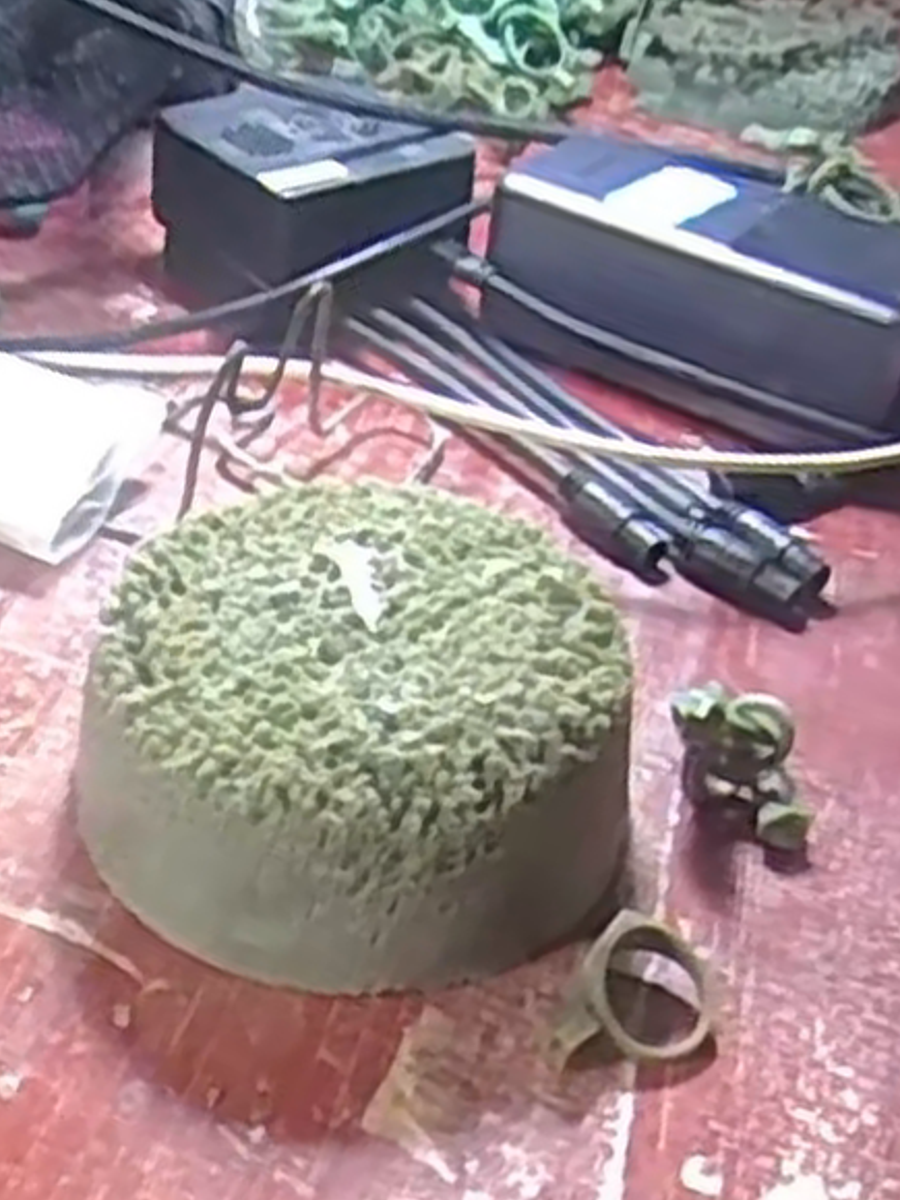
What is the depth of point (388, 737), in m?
0.267
